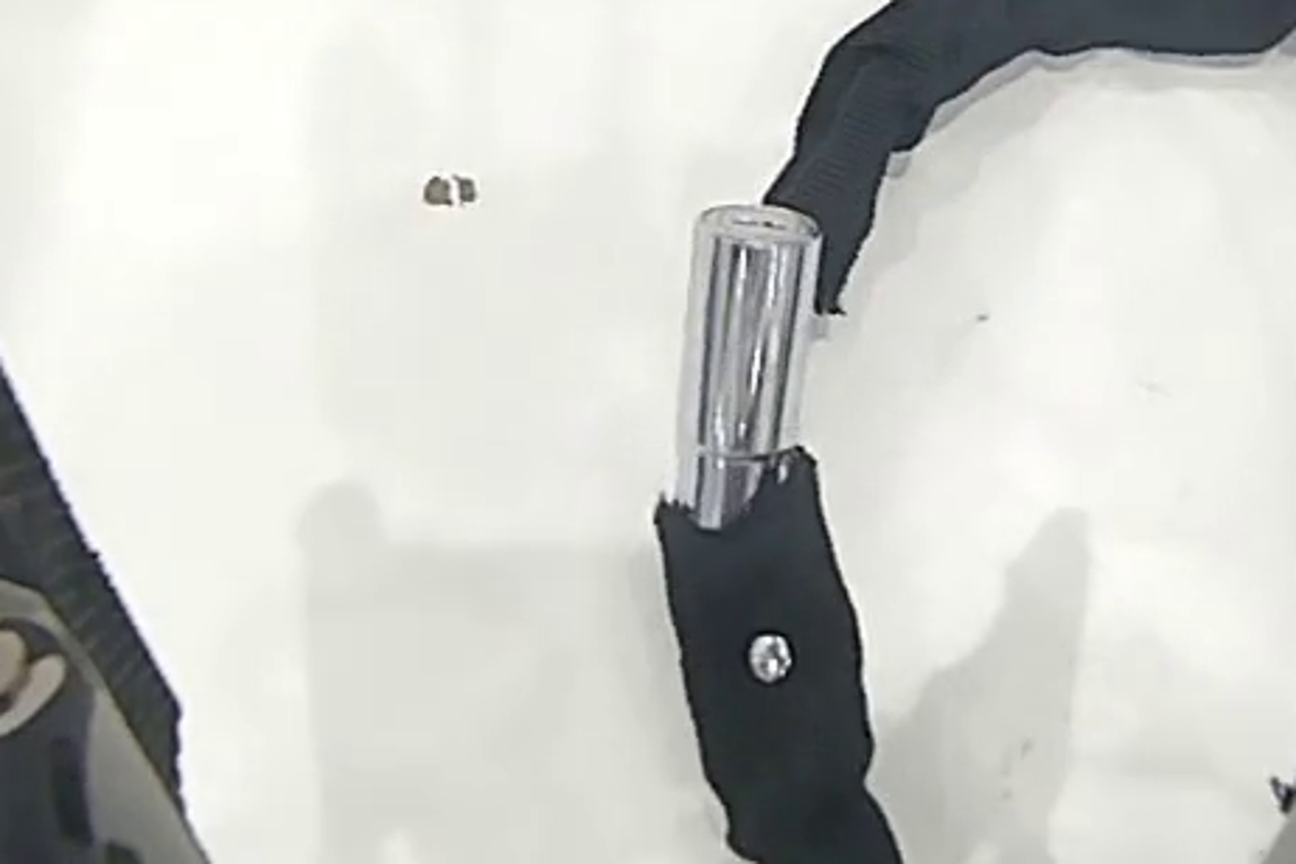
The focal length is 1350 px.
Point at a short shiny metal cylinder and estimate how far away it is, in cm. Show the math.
Location: (739, 366)
Edges: (729, 522), (759, 207)
Size in pixels = √((759 - 729)² + (522 - 207)²) = 316 px
True size ≈ 4.7 cm
Distance from the camera = focal length · true size / size in pixels = 1350 · 4.7 / 316 = 20.1 cm
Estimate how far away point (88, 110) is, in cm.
24.8
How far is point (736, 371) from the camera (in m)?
0.198
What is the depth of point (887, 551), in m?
0.224
